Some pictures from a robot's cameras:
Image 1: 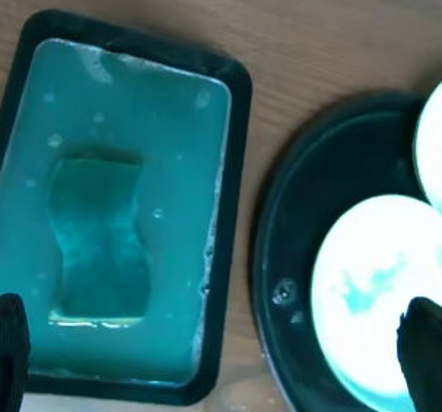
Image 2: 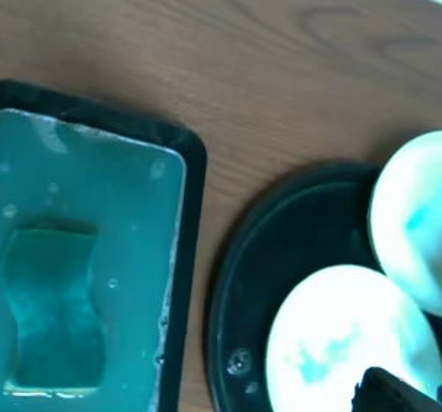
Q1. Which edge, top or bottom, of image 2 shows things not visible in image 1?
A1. top

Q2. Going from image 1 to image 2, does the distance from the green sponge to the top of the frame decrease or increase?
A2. increase

